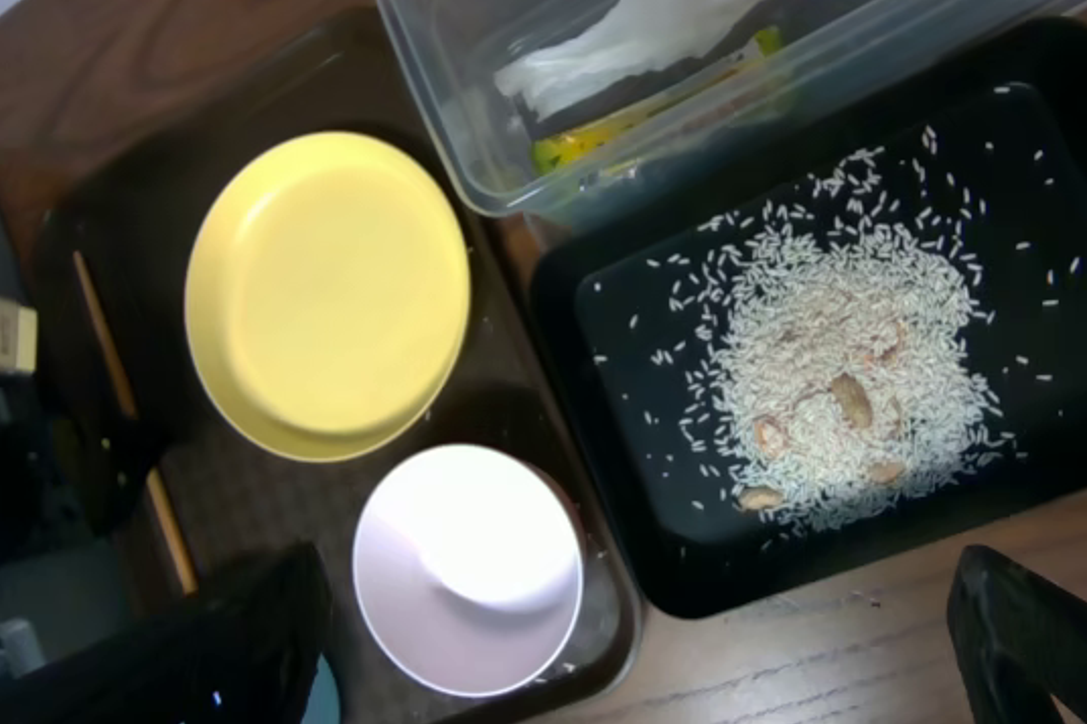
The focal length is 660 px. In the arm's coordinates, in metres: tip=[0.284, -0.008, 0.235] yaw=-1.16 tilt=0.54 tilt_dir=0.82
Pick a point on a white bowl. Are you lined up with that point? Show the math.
White bowl: at (467, 546)
Going straight down, the gripper lands at: (745, 457)
Gap right in the picture ≈ -0.150 m
Gap up in the picture ≈ -0.051 m
Picture right, in the arm's axes = (cos(yaw), sin(yaw)) = (cos(-1.16), sin(-1.16)) = (0.399, -0.917)
Picture up, in the arm's axes = (-sin(yaw), cos(yaw)) = (0.917, 0.399)
Move = gap right × picture right + gap up × picture up = -0.150 × (0.399, -0.917) + (-0.051) × (0.917, 0.399) = (-0.107, 0.117) m
New position = tip + move = (0.284, -0.008) + (-0.107, 0.117) = (0.177, 0.109) m
Distance to move = √((-0.107)² + 0.117²) = 0.159 m
Lined up (within 0.02 m)? 0.159 ≥ 0.02, so no
